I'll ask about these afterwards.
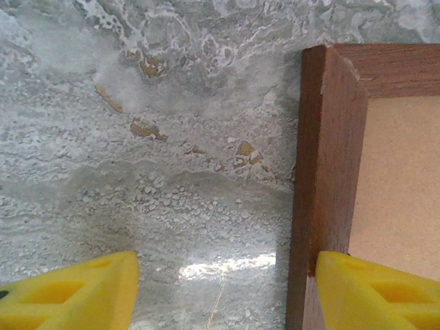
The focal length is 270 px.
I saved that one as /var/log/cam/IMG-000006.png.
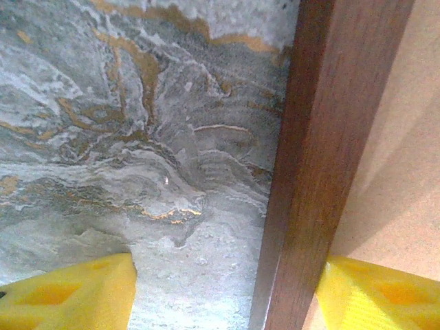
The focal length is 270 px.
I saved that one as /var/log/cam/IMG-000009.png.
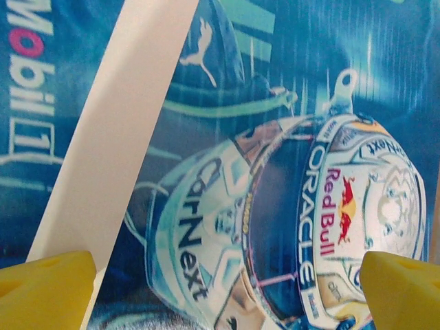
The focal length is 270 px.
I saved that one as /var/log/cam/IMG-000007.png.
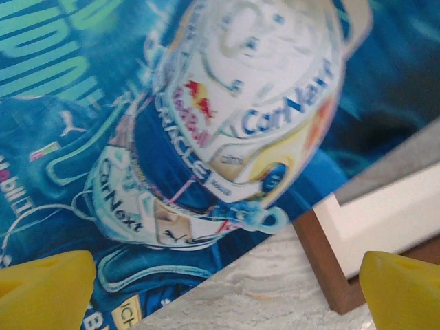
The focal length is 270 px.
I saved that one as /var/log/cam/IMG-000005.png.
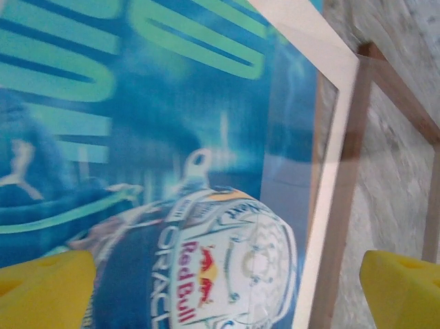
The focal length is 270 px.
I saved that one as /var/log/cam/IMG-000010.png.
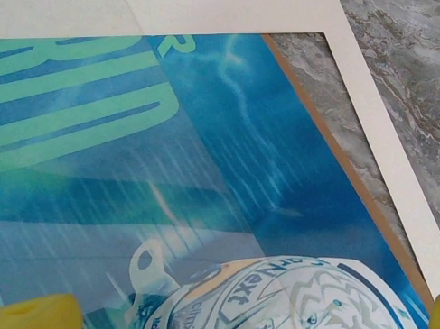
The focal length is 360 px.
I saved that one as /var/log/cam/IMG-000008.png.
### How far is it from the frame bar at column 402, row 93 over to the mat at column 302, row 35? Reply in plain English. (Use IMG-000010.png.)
About 23.9 centimetres apart.

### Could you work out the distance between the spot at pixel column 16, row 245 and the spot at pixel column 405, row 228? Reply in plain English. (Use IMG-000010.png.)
Around 47.5 centimetres, point to point.

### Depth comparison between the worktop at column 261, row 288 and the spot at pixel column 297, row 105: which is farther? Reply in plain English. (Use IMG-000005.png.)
The worktop at column 261, row 288 is farther.

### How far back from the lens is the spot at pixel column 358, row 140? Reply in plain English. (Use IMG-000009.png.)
The depth is 6.0 centimetres.

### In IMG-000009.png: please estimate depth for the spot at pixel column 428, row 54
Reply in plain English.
I'd say 6.4 centimetres.

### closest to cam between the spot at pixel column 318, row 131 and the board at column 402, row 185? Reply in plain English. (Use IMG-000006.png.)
Pretty sure it's the spot at pixel column 318, row 131.

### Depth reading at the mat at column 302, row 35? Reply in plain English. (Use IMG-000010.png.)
I'd estimate 23.9 centimetres.

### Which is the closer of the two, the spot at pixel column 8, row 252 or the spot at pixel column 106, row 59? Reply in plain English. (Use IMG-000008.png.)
That would be the spot at pixel column 8, row 252.

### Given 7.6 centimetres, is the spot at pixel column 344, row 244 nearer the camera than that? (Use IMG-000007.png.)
No

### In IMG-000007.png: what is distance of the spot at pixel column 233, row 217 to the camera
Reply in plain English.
The camera is 12.6 centimetres from the spot at pixel column 233, row 217.

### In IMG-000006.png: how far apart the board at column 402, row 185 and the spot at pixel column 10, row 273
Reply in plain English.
I get 14.8 centimetres.

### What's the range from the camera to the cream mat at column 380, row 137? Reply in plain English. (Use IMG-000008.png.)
Somewhere near 22.6 centimetres.

